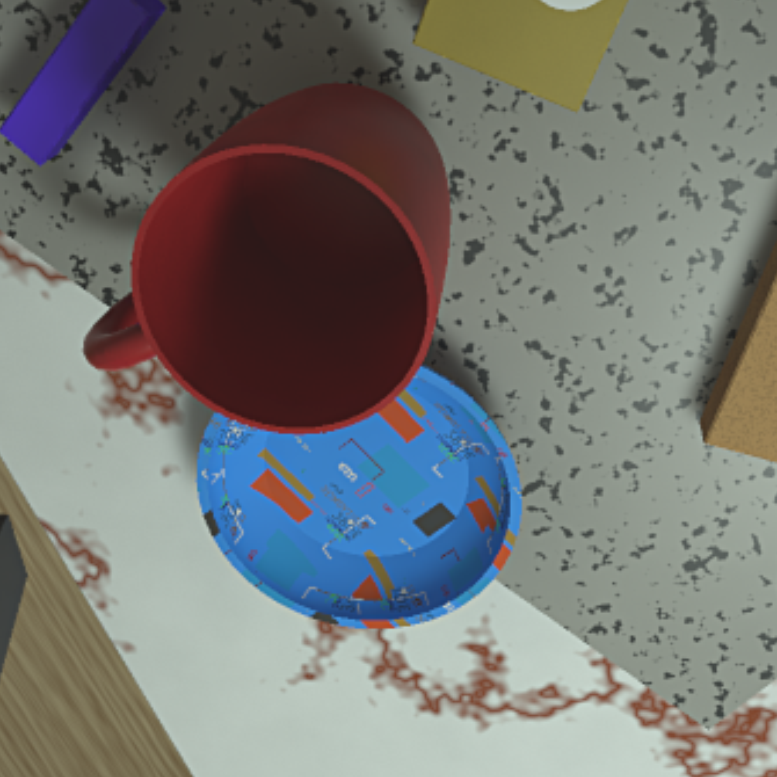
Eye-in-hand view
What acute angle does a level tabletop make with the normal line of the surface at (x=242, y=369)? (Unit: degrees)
1 deg
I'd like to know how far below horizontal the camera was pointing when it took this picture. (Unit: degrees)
62 deg
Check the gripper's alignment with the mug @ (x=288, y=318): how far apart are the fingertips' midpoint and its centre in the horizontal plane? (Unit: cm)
5 centimeters
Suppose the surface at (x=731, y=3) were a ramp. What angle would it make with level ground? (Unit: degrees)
0 deg
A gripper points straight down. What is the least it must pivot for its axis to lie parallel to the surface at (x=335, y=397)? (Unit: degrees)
1 deg
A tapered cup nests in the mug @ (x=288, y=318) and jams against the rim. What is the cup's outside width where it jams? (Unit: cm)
7 centimeters
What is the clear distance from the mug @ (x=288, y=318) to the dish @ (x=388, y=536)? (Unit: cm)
1 centimeter
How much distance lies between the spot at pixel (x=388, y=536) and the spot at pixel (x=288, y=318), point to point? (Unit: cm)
10 centimeters
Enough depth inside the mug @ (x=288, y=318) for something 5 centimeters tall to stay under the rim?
yes
